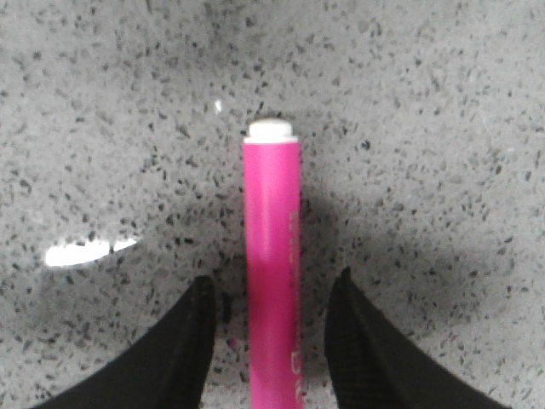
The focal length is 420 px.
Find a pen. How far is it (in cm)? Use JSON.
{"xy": [272, 273], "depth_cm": 11.4}
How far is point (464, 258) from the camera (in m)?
0.135
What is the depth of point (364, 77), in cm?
12.5
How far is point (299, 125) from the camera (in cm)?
12.4
